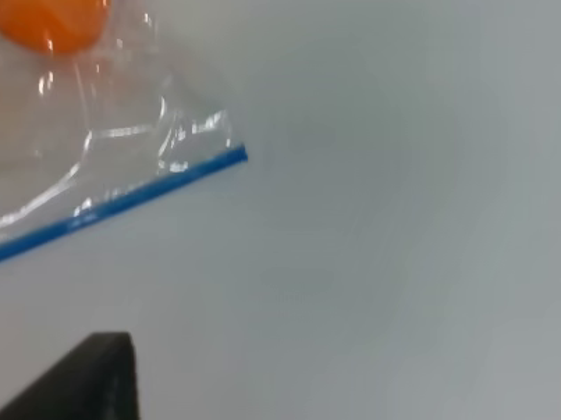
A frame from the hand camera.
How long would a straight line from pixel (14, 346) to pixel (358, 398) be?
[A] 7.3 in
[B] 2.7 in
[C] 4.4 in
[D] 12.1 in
[A]
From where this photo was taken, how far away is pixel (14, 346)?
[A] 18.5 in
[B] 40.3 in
[A]
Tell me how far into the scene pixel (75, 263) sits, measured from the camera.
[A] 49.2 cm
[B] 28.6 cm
[A]
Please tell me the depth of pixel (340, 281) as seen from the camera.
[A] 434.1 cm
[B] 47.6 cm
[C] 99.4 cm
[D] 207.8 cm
[B]
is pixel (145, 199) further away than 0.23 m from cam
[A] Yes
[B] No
[A]
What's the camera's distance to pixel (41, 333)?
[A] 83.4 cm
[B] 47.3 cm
[B]
